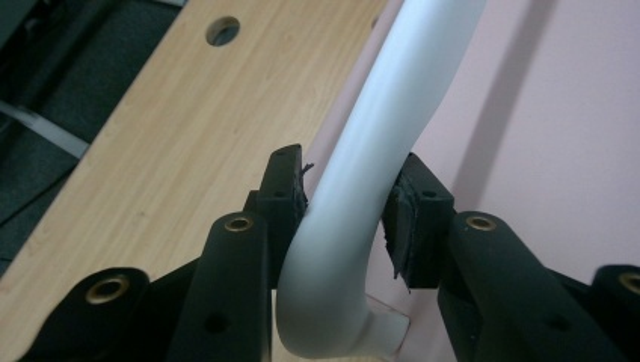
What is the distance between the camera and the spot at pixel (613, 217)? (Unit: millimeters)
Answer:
171 mm
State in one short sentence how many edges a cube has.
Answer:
A cube has 12 edges.
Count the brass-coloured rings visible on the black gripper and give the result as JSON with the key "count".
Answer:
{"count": 4}
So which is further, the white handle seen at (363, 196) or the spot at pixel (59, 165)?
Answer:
The spot at pixel (59, 165)
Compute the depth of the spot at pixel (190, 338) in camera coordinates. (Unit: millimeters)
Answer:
49 mm
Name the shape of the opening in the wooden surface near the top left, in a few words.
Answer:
Round
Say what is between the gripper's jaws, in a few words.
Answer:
A smooth, curved white object
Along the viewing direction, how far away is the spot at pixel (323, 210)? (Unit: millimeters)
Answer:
88 mm
